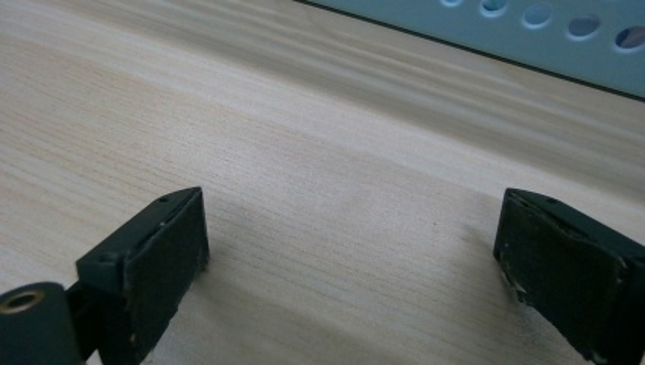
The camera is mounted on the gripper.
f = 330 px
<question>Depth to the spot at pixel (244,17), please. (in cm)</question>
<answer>Approximately 15.0cm</answer>
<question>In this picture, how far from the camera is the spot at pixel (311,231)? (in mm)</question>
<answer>Approximately 103mm</answer>
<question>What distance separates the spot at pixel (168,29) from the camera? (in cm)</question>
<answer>Approximately 14.6cm</answer>
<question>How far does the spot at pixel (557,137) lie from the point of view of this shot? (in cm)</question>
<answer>Approximately 11.9cm</answer>
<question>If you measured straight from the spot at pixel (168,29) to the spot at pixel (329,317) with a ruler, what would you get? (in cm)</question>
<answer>Approximately 13.8cm</answer>
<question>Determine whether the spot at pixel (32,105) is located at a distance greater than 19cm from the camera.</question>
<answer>No</answer>
